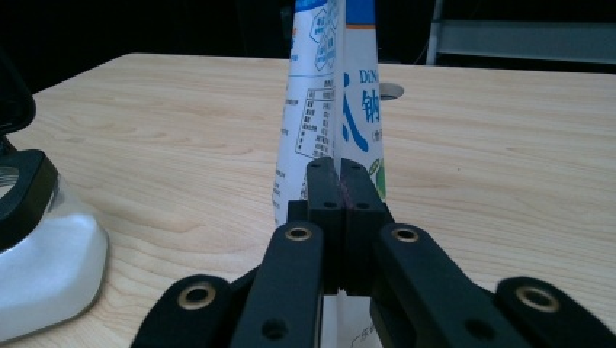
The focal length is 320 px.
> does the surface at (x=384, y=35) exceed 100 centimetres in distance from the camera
yes
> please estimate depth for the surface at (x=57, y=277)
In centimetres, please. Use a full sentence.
The range from the camera to the surface at (x=57, y=277) is 17.6 centimetres.
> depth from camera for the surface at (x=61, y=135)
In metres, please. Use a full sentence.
The distance between the lens and the surface at (x=61, y=135) is 0.388 metres.
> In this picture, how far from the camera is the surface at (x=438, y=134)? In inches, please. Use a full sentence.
Along the camera's viewing axis, the surface at (x=438, y=134) is 11.5 inches out.
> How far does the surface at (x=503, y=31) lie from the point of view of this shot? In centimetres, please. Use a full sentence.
The estimated depth of the surface at (x=503, y=31) from the camera is 129.1 centimetres.
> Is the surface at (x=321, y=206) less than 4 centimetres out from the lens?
no
